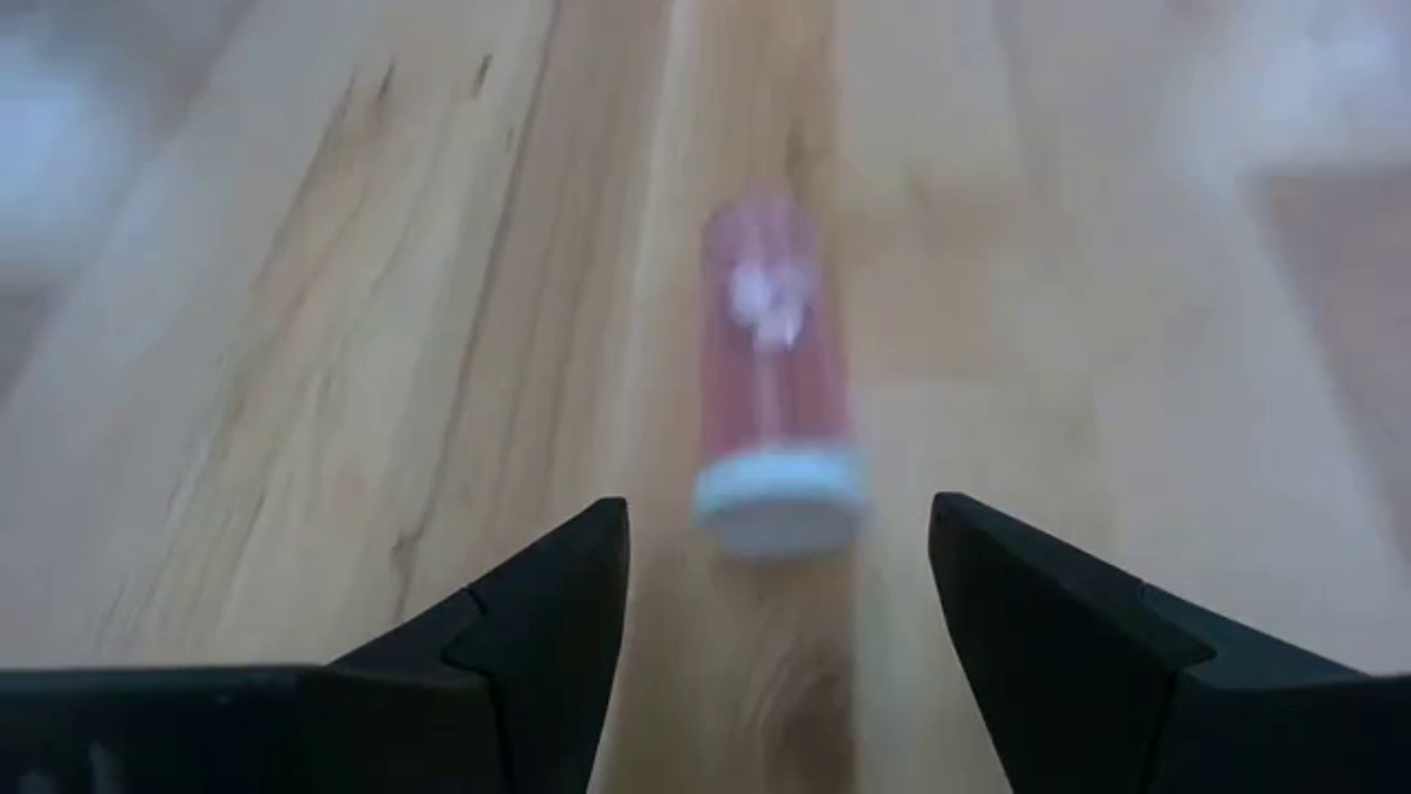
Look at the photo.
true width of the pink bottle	2.7 cm
